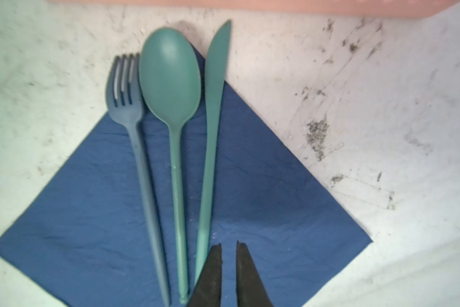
Would the left-right distance between the fork located at (x=141, y=163) and the knife located at (x=212, y=109) start shrinking if the fork located at (x=141, y=163) rolled toward the right of the picture?
Yes.
Making a two-panel strip of the knife located at (x=212, y=109) and the fork located at (x=141, y=163) arranged as they are in the photo, which panel goes on the right, the fork located at (x=141, y=163) or the knife located at (x=212, y=109)?
The knife.
